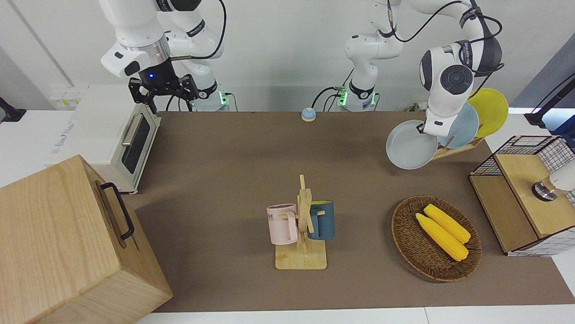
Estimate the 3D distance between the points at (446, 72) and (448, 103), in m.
0.078
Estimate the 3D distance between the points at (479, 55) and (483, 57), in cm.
1.1
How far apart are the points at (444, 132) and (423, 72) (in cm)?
17.9
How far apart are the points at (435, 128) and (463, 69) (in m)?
0.180
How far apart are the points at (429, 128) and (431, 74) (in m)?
0.157
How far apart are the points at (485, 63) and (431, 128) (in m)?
0.199
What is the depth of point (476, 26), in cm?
70.7
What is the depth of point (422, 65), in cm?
73.6
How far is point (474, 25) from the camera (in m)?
0.710
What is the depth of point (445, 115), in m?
0.756
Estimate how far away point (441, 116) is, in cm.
76.5
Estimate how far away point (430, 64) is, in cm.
71.6
